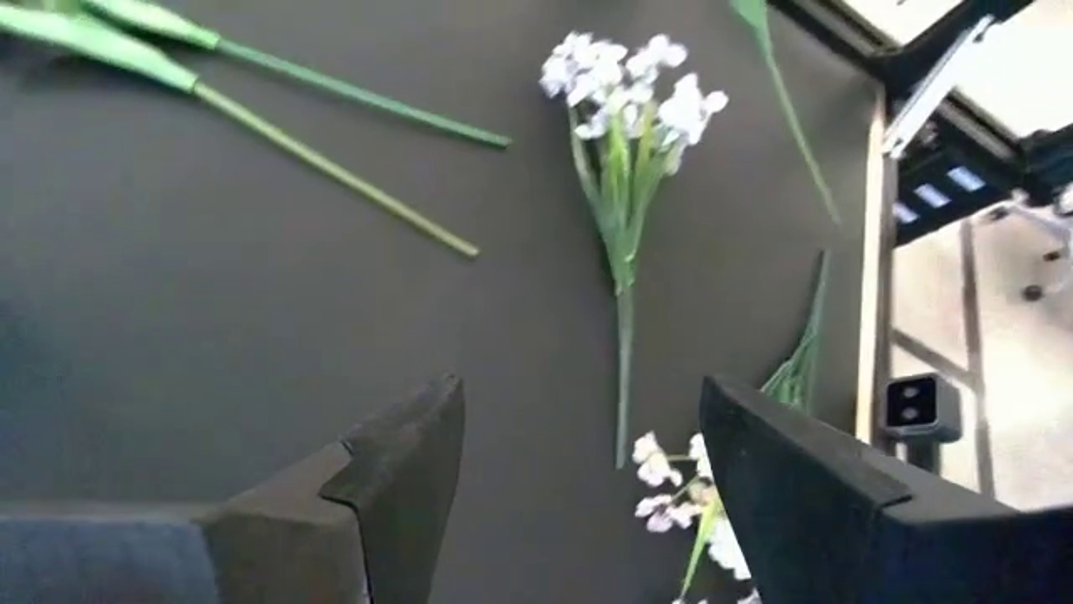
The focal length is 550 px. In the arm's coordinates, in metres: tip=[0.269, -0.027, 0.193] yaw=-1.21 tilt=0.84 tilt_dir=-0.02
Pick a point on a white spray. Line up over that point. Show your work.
White spray: pixel (629, 101)
Where the gripper would land: (413, 490)
Offset right in the picture: about 0.128 m
Offset up in the picture: about 0.276 m
Picture right, in the arm's axes = (cos(yaw), sin(yaw)) = (cos(-1.21), sin(-1.21)) = (0.353, -0.936)
Picture up, in the arm's axes = (-sin(yaw), cos(yaw)) = (0.936, 0.353)
Move = offset right * picture right + offset up * picture up = 0.128 * (0.353, -0.936) + 0.276 * (0.936, 0.353) = (0.304, -0.022) m
New position = tip + move = (0.269, -0.027) + (0.304, -0.022) = (0.573, -0.049) m
Length of the move = sqrt(0.304^2 + (-0.022)^2) = 0.305 m
Lined up to begin with (within 0.02 m)? 0.305 >= 0.02, so no
